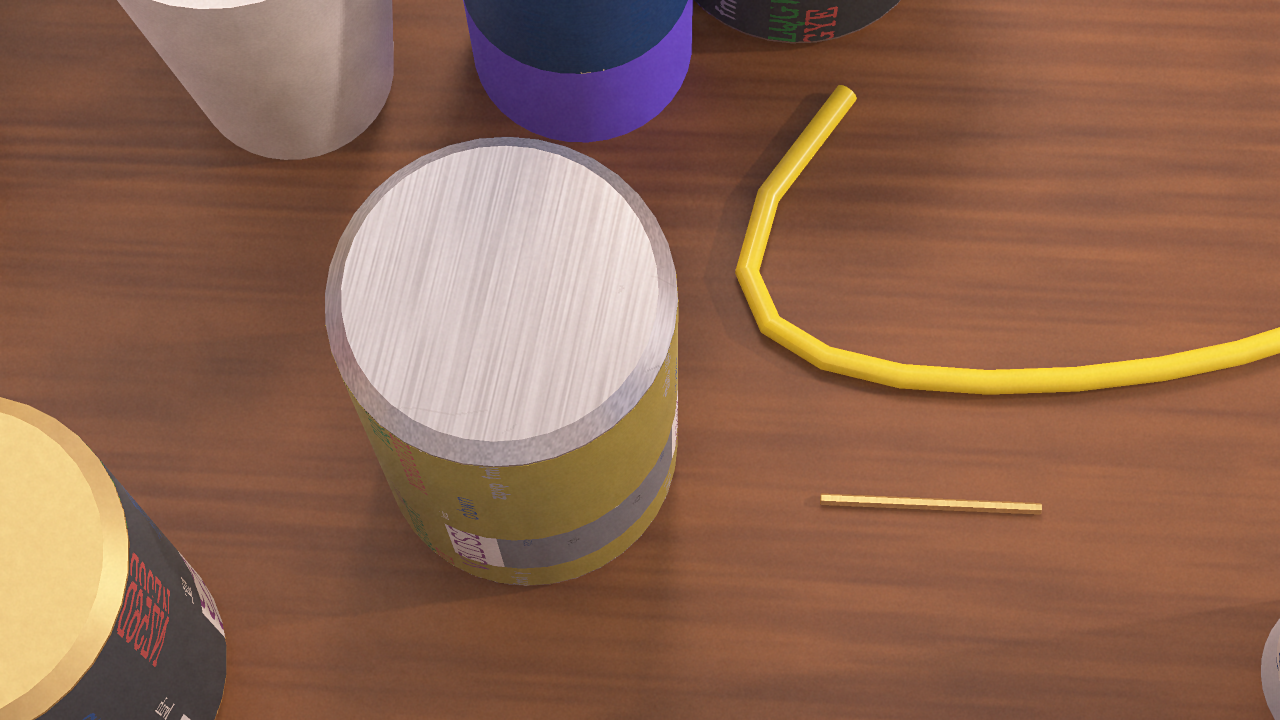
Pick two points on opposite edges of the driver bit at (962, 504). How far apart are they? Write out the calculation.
Physical size ≈ 5.5 cm
Edges: (820, 499), (1041, 508)
Size in the image = √((1041 − 820)² + (508 − 499)²) = 221 px
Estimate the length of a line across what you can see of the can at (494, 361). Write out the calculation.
Physical size ≈ 7.1 cm
Edges: (335, 361), (677, 361)
Size in the image = 677 − 335 = 342 px
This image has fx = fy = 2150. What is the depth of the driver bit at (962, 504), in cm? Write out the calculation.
Depth = focal length × physical size ÷ size in the image = 2150 × 5.5 ÷ 221 = 53.5 cm
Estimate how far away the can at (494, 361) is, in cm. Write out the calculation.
Depth = focal length × physical size ÷ size in the image = 2150 × 7.1 ÷ 342 = 44.6 cm
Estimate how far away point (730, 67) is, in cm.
58.5
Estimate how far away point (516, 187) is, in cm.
45.4
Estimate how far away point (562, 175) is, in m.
0.46
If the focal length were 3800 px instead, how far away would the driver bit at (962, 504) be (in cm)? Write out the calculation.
Depth = focal length × physical size ÷ size in the image = 3800 × 5.5 ÷ 221 = 94.6 cm
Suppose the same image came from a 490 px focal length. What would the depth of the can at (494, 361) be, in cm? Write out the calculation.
Depth = focal length × physical size ÷ size in the image = 490 × 7.1 ÷ 342 = 10.2 cm
